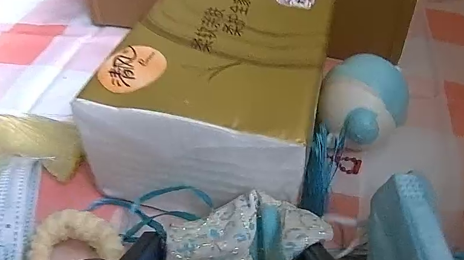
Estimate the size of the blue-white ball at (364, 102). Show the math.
Actual span ≈ 4.2 cm
Opposite edges: (339, 64), (385, 134)
Span in pixels = sqrt((385 - 339)^2 + (134 - 64)^2) = 84 px
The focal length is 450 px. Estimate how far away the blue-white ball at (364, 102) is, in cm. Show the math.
Distance = focal length * actual span / span in pixels = 450 * 4.2 / 84 = 22.5 cm
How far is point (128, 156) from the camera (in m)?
0.184
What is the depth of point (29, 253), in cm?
17.0
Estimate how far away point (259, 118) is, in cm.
16.5
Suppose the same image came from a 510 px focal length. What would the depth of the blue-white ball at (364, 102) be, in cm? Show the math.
Distance = focal length * actual span / span in pixels = 510 * 4.2 / 84 = 25.5 cm
